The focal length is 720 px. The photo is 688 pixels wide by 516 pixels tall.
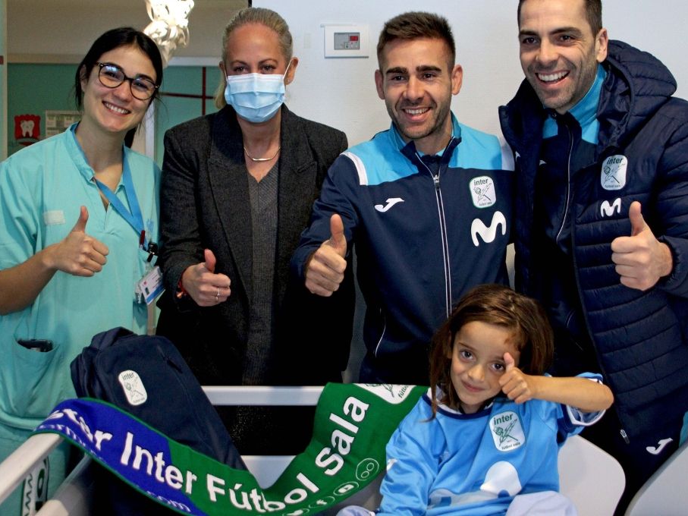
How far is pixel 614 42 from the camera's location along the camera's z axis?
2.05 meters

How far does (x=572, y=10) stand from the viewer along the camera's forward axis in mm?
1946

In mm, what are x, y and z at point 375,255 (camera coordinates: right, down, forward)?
(90, -8, 2074)

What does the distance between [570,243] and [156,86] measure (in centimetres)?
130

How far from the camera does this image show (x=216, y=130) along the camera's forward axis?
2.25m

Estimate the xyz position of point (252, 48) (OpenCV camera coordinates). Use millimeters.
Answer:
(-268, -616, 2118)

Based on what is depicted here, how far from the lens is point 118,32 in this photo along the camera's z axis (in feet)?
6.90

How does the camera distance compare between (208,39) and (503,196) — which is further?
(208,39)

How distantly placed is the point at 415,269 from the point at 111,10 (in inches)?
216

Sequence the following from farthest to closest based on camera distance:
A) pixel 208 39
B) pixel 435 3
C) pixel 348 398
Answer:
pixel 208 39 → pixel 435 3 → pixel 348 398

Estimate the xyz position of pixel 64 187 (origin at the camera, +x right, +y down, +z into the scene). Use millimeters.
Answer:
(-794, -201, 2040)

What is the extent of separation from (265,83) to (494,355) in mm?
1025

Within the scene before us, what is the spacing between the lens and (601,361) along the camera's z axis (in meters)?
1.91

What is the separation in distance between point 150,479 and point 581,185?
4.38 ft

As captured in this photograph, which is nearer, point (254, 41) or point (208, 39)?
point (254, 41)

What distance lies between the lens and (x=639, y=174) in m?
1.86

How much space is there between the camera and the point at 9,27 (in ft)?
21.3

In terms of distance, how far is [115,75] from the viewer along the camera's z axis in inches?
81.6

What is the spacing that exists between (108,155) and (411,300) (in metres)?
1.00

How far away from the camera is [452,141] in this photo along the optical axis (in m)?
2.12

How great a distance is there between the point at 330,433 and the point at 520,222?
0.83 m

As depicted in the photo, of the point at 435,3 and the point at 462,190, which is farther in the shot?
the point at 435,3

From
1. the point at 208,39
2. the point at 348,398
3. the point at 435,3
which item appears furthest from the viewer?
the point at 208,39
